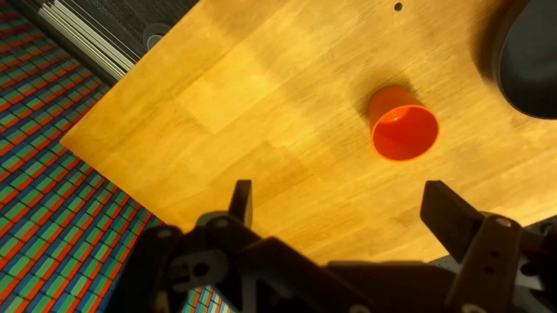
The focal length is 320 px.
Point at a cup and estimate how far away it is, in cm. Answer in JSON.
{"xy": [403, 121], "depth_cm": 43.7}
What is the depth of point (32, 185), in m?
0.738
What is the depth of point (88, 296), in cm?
72.6
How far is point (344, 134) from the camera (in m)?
0.477
